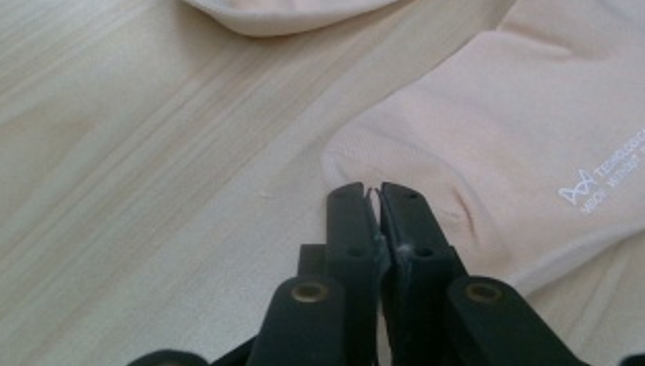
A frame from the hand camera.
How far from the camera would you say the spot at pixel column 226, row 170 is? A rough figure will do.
6 inches.
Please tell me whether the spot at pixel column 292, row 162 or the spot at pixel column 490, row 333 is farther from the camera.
The spot at pixel column 292, row 162.
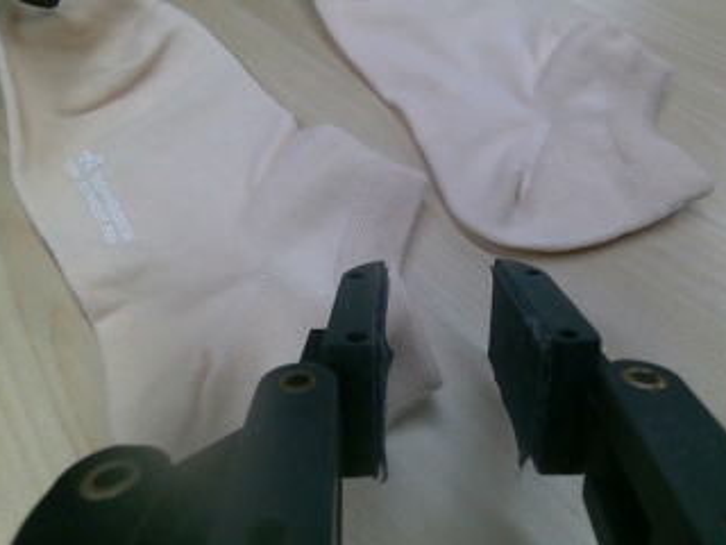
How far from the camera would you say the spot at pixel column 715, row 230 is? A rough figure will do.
5 inches.
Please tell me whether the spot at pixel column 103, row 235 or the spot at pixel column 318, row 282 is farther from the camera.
The spot at pixel column 103, row 235.
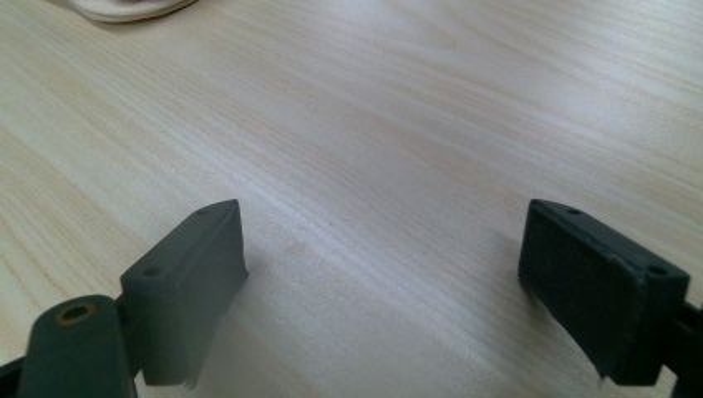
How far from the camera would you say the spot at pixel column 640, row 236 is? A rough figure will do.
4 inches.
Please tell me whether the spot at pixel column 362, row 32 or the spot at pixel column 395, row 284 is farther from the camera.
The spot at pixel column 362, row 32.
